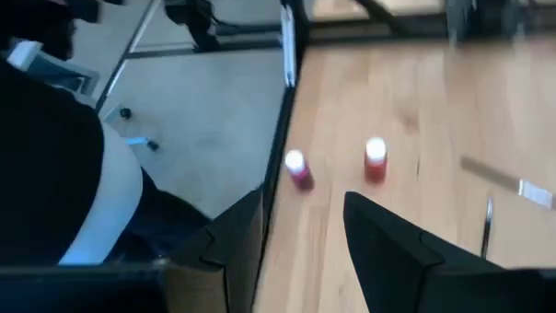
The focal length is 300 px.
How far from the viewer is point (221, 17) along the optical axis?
221.8 cm

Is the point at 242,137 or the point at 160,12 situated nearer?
the point at 242,137

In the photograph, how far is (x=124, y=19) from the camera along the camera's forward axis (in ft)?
8.369

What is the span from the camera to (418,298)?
61 millimetres

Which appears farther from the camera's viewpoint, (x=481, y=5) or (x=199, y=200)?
(x=199, y=200)

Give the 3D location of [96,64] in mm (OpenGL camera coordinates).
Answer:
(-1443, 727, -2344)

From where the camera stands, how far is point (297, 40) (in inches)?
25.69

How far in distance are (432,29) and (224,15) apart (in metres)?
1.959

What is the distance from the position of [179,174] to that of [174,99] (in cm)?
56.4

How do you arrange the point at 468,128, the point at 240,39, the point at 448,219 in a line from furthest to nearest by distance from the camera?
1. the point at 240,39
2. the point at 468,128
3. the point at 448,219

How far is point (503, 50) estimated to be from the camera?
55.2 centimetres

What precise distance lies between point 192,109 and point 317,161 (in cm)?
147.3

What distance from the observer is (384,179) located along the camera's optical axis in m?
0.494

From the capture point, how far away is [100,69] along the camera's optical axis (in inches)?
90.66

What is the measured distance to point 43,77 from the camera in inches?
50.61

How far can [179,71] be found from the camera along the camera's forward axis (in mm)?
2057

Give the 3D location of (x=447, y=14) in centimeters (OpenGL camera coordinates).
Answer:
(34.2, 28.6, -59.2)

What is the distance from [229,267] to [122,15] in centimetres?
313.7

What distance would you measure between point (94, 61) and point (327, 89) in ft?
8.046

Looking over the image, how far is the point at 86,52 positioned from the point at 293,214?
273.0 centimetres

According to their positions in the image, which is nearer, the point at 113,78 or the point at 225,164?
the point at 225,164

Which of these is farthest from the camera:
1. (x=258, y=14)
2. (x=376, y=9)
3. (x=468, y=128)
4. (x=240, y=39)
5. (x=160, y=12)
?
(x=160, y=12)

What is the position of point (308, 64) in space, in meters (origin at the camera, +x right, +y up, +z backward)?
(0.069, 0.204, -0.661)
